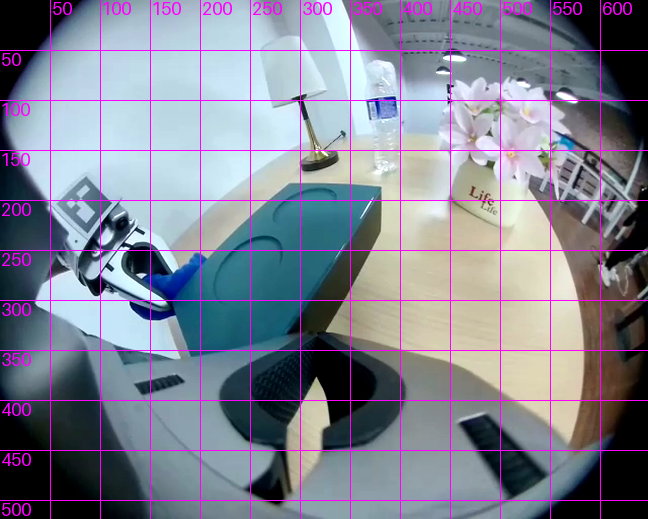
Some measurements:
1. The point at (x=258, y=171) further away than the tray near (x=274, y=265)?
Yes
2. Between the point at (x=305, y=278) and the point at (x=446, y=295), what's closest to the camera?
point at (x=305, y=278)
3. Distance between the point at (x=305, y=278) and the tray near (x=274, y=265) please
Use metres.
0.034
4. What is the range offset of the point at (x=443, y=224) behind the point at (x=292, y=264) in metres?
0.063
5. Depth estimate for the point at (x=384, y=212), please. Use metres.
0.234
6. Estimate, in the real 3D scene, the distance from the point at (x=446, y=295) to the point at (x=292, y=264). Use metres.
0.159
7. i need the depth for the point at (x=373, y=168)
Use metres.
0.347
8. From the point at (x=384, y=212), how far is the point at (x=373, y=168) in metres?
0.191
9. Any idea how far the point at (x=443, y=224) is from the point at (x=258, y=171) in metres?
0.761
